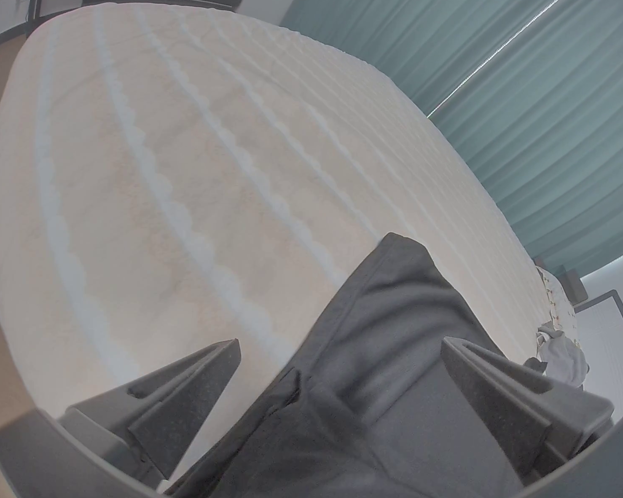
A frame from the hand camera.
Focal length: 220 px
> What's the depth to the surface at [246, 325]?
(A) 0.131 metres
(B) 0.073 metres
A
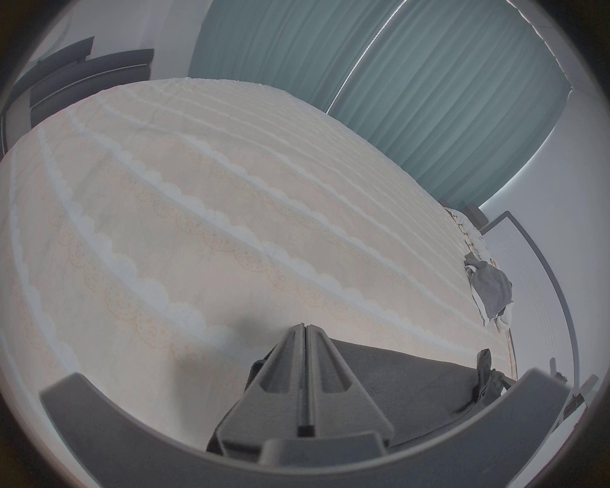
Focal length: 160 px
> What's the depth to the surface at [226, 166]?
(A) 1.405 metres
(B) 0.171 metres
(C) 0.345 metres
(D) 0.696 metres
B
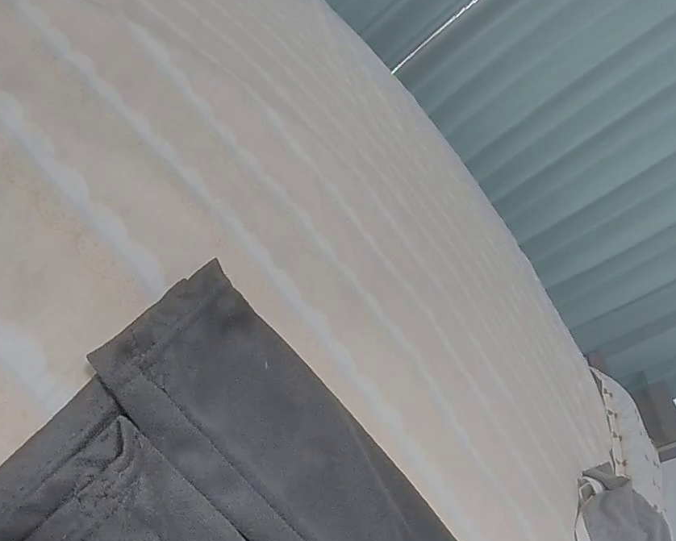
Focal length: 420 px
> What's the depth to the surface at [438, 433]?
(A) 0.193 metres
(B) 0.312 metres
B
